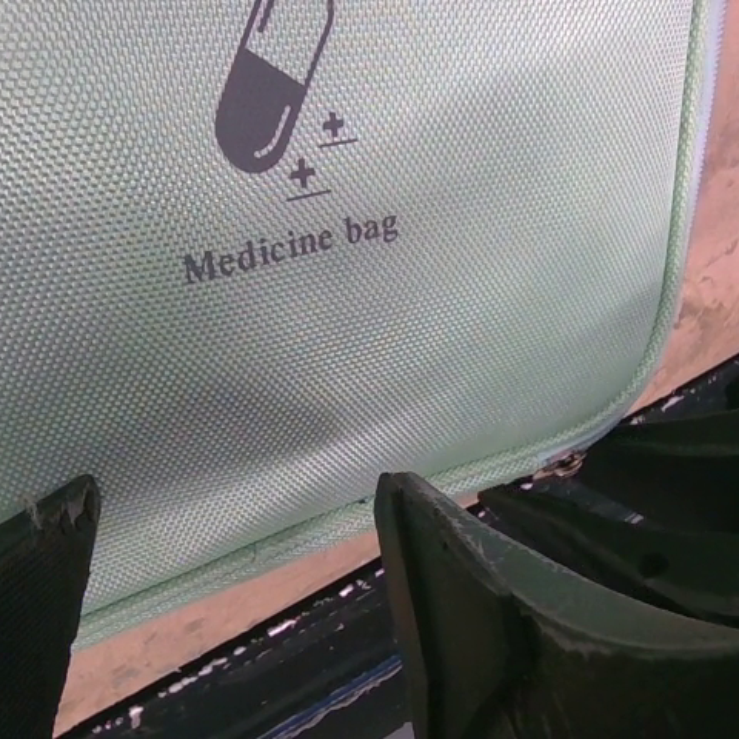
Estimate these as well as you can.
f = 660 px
Is the pill logo at (285, 37) inside 4 cm of the manipulator's finger tips? (Y/N)
N
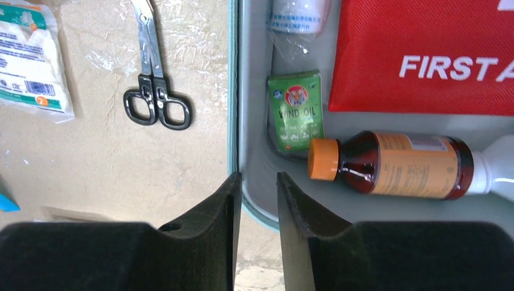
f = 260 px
Is the white printed packet at (34, 92) inside 33 cm of the manipulator's finger tips? (Y/N)
Y
